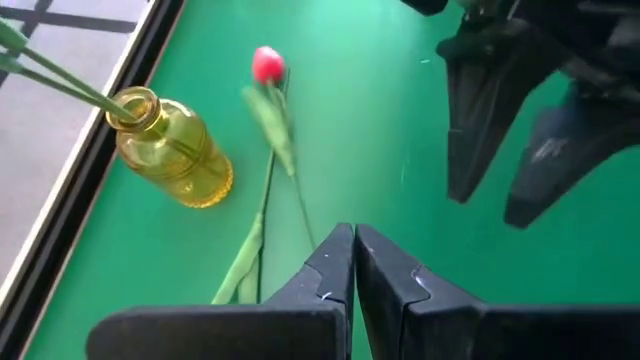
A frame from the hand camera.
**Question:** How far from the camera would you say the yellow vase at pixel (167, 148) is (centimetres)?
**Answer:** 22.9

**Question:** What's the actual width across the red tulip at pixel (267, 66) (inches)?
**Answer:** 1.4

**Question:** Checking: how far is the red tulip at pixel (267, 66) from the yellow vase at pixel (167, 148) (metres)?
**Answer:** 0.169

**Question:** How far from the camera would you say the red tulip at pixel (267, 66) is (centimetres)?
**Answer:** 35.4

